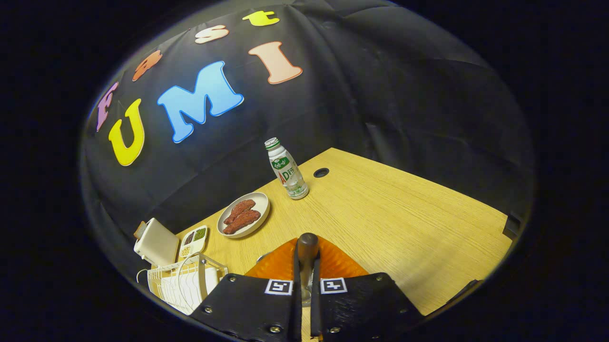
The light wooden table located at [404, 223] — depth?
roughly 23.0 cm
distance from camera to the green-and-white label located at [287, 169]?
roughly 37.3 cm
Measure how far the light wooden table located at [404, 223] and the ridged orange plate located at [281, 263] are from each other.
roughly 23.5 cm
Report the depth value at the ridged orange plate located at [281, 263].
roughly 9.4 cm
How far away does the spot at [291, 131] sit from the point where this was shot?
roughly 63.3 cm
Now determine: the dark rounded wooden handle located at [307, 247] or the spot at [295, 169], which is farther from the camera?
the spot at [295, 169]
Need to know if the spot at [407, 140] is further from the camera than the spot at [377, 207].
yes
